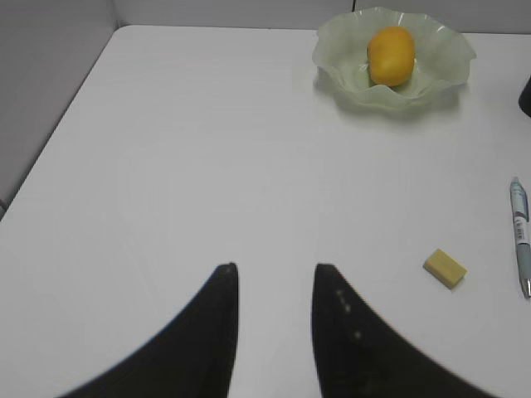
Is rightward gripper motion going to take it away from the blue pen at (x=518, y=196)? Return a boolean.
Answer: False
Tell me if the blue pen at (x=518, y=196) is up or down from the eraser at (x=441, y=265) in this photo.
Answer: up
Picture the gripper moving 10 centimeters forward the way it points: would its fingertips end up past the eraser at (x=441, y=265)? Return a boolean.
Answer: False
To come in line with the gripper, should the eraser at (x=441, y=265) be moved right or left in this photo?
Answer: left
